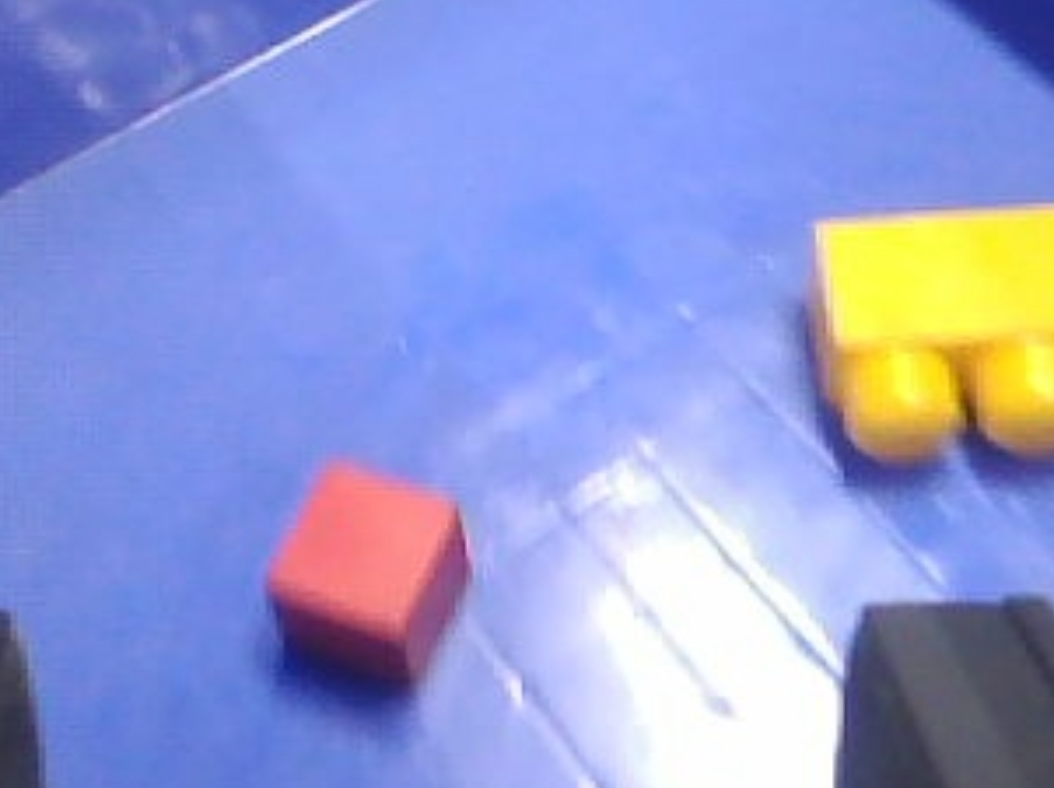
- Horizontal position check: is the red block near [369, 569] right or left of the yellow brick near [957, 316] in the image?
[a] left [b] right
- a
- Considering only the image's vertical axis, to reach the yellow brick near [957, 316], which way does the red block near [369, 569] need to move?
[a] down [b] up
- b
- Is the red block near [369, 569] under 9 cm wide?
[a] Yes [b] No
- a
